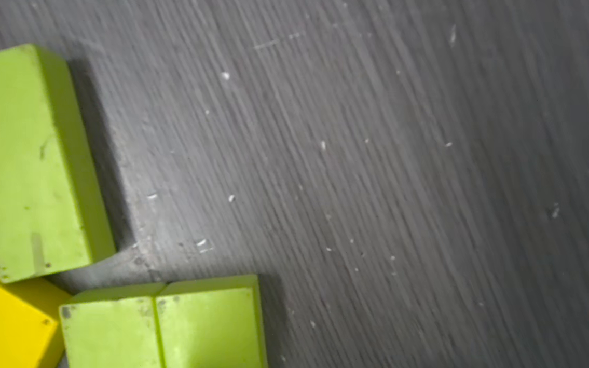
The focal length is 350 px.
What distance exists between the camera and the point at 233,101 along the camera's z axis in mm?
110

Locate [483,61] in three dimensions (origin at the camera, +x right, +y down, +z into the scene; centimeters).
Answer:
(5.6, -3.3, 10.8)

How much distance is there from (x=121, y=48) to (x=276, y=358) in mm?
105

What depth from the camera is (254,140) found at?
0.111m

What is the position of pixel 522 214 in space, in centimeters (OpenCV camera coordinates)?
(7.1, 0.9, 10.9)

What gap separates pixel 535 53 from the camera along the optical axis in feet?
0.354

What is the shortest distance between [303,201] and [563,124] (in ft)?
0.267

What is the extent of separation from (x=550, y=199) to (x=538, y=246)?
0.014 metres

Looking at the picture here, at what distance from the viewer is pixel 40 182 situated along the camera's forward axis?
3.87 inches

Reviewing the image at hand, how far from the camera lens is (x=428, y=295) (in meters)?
0.110

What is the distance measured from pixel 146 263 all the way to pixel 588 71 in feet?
0.481

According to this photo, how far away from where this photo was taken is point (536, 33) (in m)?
0.108

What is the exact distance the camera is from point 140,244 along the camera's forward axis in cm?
11.2

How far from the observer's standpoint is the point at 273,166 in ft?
0.363

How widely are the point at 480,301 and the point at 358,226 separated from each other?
0.045 m

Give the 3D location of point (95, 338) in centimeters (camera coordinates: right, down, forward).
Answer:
(-6.0, 4.3, 9.9)

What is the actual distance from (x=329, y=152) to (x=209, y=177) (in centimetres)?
3.8

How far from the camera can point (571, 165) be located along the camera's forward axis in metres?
0.108
